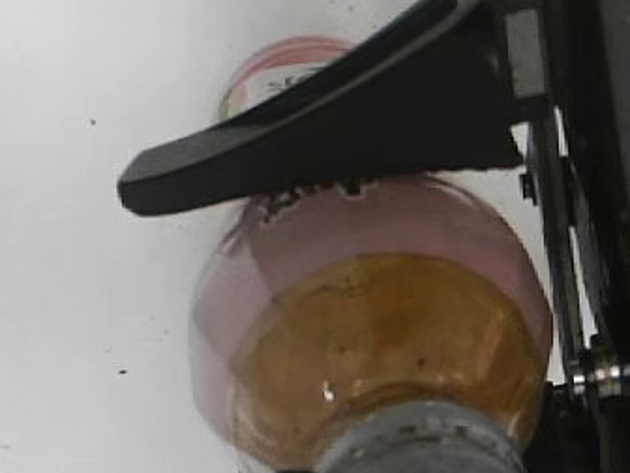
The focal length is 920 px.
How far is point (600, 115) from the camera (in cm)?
14.4
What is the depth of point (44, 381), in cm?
31.5
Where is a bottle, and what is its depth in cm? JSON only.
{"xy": [374, 314], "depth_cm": 13.1}
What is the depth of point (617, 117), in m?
0.14
